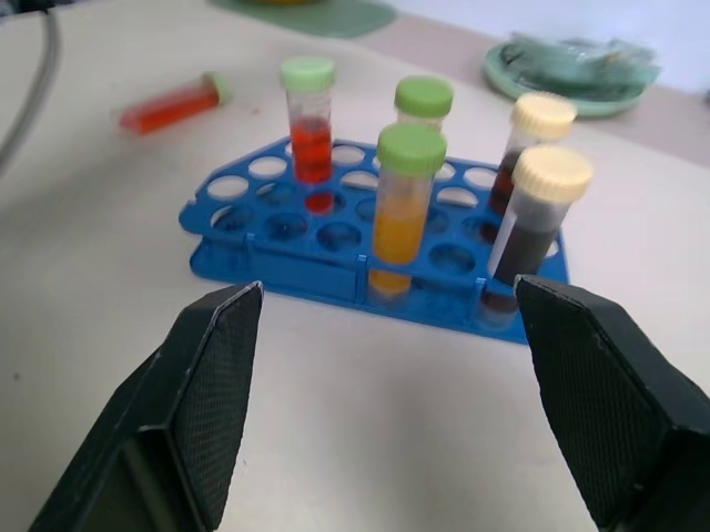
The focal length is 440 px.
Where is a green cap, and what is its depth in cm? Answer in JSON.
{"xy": [411, 149], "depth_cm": 20.8}
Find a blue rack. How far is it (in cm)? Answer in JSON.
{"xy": [260, 232], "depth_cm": 26.7}
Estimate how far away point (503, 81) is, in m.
0.510
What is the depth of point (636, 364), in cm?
6.4
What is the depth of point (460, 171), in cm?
32.9
